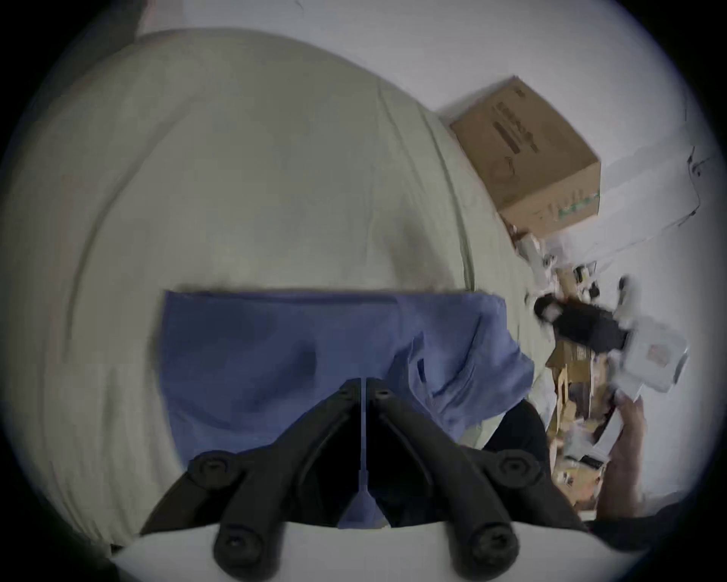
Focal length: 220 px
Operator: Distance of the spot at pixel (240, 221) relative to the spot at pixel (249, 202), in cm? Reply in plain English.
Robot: The spot at pixel (249, 202) and the spot at pixel (240, 221) sit about 2.2 cm from each other.
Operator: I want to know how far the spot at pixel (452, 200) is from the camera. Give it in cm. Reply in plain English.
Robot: Seen from the camera, the spot at pixel (452, 200) lies at a depth of 41.0 cm.
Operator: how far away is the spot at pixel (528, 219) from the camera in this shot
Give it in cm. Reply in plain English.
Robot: Seen from the camera, the spot at pixel (528, 219) lies at a depth of 71.3 cm.
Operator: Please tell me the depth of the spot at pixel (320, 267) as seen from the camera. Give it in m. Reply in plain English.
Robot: The spot at pixel (320, 267) sits 0.182 m from the camera.
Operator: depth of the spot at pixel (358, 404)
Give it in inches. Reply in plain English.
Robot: Looking through the camera, the spot at pixel (358, 404) is about 3.3 in away.
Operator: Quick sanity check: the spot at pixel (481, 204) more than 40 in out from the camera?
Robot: no
